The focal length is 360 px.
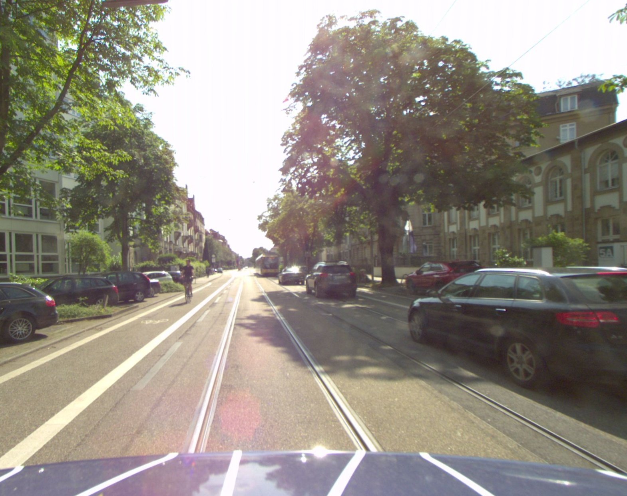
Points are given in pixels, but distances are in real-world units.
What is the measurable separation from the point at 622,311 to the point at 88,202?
2019cm

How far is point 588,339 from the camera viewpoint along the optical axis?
4.12m

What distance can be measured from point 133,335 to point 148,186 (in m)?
14.4

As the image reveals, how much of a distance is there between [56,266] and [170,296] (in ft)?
32.8

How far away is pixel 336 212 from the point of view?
3669 centimetres

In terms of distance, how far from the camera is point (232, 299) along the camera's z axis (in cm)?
1777

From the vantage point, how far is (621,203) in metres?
22.2

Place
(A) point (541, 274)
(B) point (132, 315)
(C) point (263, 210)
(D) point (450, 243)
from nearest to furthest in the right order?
1. (B) point (132, 315)
2. (A) point (541, 274)
3. (D) point (450, 243)
4. (C) point (263, 210)

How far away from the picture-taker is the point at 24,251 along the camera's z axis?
23.5 m

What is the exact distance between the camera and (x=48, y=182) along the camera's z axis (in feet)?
72.4

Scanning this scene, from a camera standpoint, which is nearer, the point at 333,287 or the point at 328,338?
the point at 328,338

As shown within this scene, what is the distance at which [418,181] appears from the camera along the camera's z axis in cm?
1920

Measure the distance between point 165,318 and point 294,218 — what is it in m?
39.6

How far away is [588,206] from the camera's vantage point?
943 inches

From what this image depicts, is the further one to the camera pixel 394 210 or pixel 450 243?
pixel 450 243

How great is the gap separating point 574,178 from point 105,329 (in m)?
26.1

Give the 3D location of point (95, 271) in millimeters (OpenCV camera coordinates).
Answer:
(-17072, 1765, 25523)

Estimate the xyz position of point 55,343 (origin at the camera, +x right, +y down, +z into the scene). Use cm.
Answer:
(-614, 224, 749)

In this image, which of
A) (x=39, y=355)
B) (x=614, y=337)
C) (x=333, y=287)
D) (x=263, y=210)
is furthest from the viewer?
(x=263, y=210)

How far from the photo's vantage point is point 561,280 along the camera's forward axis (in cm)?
2130

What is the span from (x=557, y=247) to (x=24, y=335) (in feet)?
67.4

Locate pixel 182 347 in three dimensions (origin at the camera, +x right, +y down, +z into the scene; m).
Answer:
(-2.84, 2.12, 7.28)

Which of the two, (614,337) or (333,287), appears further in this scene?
(333,287)
